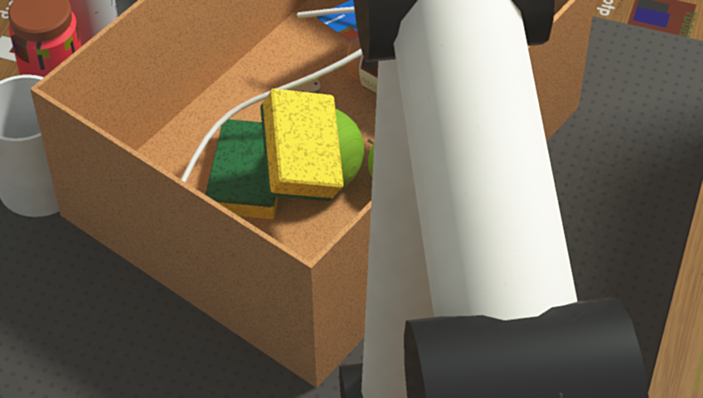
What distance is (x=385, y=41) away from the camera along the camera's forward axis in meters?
0.689

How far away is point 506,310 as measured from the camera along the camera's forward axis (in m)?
0.601

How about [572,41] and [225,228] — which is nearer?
[225,228]

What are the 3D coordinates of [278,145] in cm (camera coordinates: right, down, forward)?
(-6.1, -4.5, 136.0)

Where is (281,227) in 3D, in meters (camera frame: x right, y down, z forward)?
(-0.063, 0.026, 1.456)

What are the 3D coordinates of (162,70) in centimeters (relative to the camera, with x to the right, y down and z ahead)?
(-17.3, -11.8, 148.2)

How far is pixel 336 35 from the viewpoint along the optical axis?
5.270 ft

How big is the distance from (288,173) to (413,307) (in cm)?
41.9

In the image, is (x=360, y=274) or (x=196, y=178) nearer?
(x=360, y=274)

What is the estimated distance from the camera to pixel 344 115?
1.446 metres

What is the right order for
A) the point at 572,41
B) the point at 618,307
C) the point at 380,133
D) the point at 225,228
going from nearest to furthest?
the point at 618,307 < the point at 380,133 < the point at 225,228 < the point at 572,41

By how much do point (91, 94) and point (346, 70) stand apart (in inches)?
11.08

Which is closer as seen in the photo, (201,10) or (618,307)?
(618,307)

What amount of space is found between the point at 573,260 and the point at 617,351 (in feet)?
2.807

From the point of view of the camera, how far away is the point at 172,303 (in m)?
1.408

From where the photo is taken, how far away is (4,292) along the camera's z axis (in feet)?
4.648

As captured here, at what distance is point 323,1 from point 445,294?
1.047m

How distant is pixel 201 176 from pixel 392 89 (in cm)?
74.7

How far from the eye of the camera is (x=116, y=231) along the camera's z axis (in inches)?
55.60

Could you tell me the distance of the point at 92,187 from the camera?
1.385 meters

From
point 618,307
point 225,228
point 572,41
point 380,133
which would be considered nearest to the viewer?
point 618,307

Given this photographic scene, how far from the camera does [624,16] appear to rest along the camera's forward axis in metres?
2.504

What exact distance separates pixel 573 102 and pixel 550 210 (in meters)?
0.910
